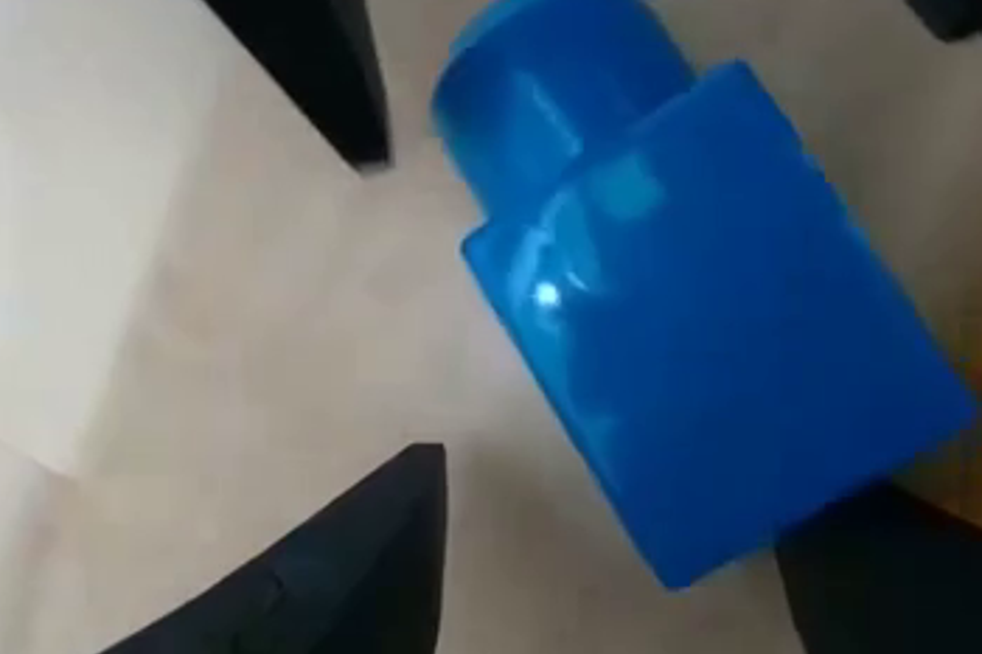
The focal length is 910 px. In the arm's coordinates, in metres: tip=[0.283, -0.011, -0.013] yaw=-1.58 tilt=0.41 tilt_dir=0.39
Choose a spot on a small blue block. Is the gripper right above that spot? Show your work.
Small blue block: pixel (694, 315)
Spot straight below the gripper: (602, 495)
Error right in the picture ≈ 0.011 m
Error up in the picture ≈ 0.019 m
Picture right, in the arm's axes = (cos(yaw), sin(yaw)) = (cos(-1.58), sin(-1.58)) = (-0.009, -1.000)
Picture up, in the arm's axes = (-sin(yaw), cos(yaw)) = (1.000, -0.009)
Move = error right * picture right + error up * picture up = 0.011 * (-0.009, -1.000) + 0.019 * (1.000, -0.009) = (0.019, -0.011) m
Goal = tip + move = (0.283, -0.011) + (0.019, -0.011) = (0.302, -0.022) m
Length of the move = sqrt(0.019^2 + (-0.011)^2) = 0.022 m
Lined up (within 0.02 m)? 0.022 >= 0.02, so no
